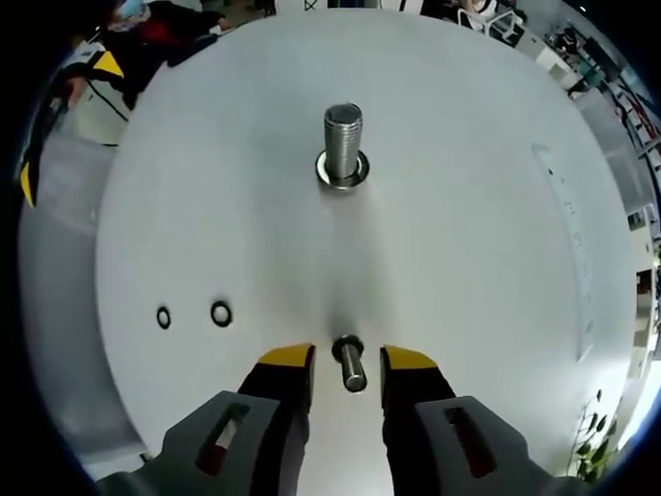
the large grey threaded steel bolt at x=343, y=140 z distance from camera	3.9 inches.
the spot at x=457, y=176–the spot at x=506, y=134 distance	4.7 inches.
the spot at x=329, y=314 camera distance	5.4 inches.
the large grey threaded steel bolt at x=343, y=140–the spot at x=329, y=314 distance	4.0 inches.
